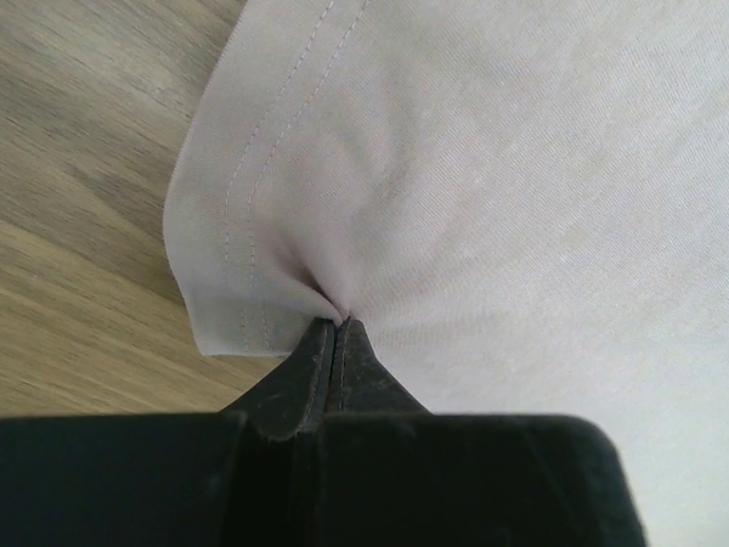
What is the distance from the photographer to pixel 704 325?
17.5 cm

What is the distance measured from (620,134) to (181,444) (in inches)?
5.52

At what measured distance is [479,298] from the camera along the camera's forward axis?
156 millimetres

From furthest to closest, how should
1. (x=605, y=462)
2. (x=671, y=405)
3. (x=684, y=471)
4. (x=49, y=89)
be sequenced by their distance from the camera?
(x=684, y=471), (x=671, y=405), (x=49, y=89), (x=605, y=462)

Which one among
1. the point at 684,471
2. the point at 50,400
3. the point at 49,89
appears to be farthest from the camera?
the point at 684,471

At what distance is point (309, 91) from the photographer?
11.7 cm

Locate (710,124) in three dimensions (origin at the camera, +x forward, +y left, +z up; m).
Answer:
(0.135, -0.098, 0.042)

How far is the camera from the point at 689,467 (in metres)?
0.222

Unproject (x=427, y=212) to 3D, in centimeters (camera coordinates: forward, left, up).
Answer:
(13.7, -1.8, 1.8)

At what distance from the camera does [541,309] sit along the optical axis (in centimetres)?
16.2

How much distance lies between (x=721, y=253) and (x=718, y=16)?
0.076 m

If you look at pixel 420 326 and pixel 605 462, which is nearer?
pixel 605 462

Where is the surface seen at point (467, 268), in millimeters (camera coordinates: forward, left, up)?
(149, -32, 2)

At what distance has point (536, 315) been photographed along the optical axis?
0.163 meters

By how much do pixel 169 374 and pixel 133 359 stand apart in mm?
13

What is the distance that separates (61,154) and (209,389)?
8.5 cm

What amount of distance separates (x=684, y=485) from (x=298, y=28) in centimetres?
26.3

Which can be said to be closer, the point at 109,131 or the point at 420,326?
the point at 109,131

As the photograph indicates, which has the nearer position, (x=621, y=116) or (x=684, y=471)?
(x=621, y=116)

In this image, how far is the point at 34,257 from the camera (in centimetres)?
12.9

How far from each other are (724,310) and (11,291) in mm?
236

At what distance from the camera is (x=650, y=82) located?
126 mm

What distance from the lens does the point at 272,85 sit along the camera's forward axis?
115 mm
